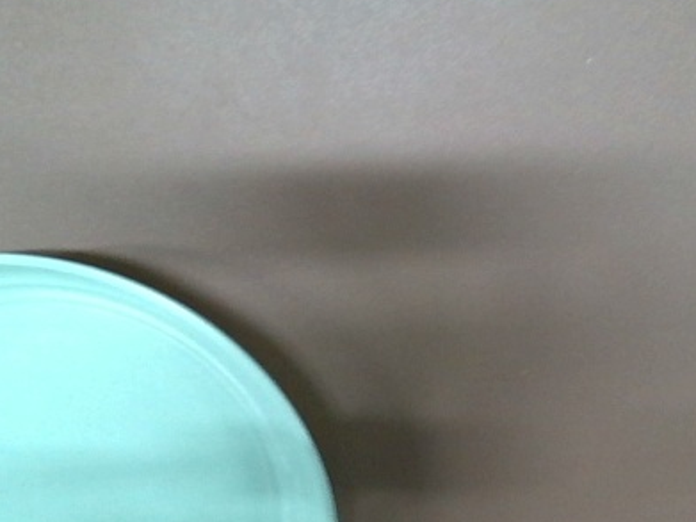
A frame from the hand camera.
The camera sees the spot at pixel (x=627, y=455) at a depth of 25 centimetres.
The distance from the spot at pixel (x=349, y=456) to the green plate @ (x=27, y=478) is 12 centimetres.
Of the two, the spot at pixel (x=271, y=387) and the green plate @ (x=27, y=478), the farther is the green plate @ (x=27, y=478).
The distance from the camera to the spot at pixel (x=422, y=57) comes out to 22 centimetres.
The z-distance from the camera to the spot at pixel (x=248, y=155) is 23 centimetres.
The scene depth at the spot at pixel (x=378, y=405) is 24 centimetres.
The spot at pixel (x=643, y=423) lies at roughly 24 centimetres from the camera.
